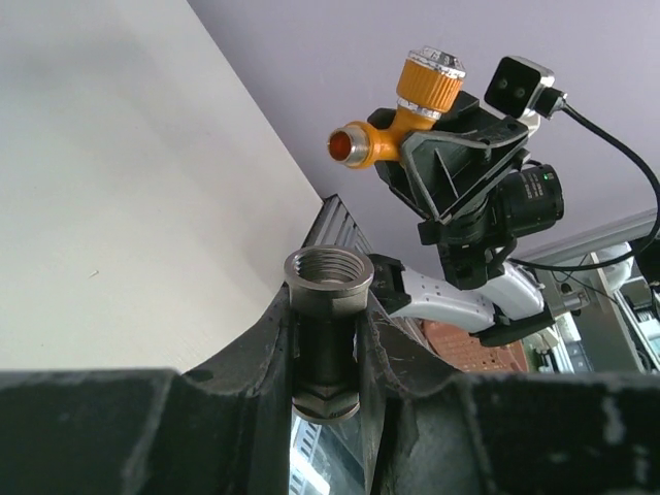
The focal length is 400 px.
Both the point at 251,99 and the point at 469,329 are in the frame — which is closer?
the point at 469,329

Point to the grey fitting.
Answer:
[328, 276]

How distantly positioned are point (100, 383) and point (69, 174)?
395mm

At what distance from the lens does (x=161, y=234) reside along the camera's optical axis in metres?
0.419

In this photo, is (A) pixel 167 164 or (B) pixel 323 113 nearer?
(A) pixel 167 164

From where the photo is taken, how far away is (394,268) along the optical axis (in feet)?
1.766

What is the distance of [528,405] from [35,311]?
1.162 feet

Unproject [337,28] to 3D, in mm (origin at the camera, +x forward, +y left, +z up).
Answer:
(657, -8, 362)

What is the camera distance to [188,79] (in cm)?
55.5

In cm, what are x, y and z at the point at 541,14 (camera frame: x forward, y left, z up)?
(59.0, -31.1, 34.7)

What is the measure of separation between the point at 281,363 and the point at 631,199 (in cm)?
84.1

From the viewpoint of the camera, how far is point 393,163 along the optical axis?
306mm

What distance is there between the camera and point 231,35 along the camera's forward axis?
692 millimetres

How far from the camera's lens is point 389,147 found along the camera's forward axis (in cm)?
25.5

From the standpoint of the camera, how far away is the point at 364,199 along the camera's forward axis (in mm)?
831

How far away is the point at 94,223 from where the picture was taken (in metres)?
0.360

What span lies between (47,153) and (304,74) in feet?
1.543

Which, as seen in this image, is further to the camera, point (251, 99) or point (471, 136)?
point (251, 99)
